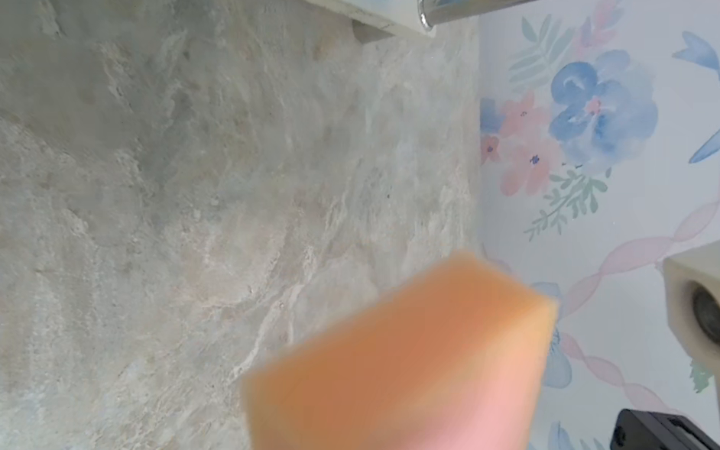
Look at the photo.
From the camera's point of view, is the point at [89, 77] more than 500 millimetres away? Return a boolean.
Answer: false
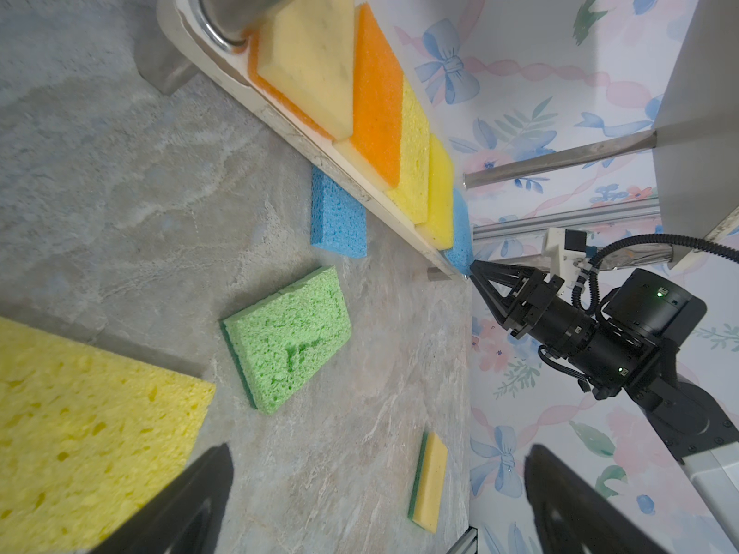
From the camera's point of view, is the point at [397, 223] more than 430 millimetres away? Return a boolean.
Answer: false
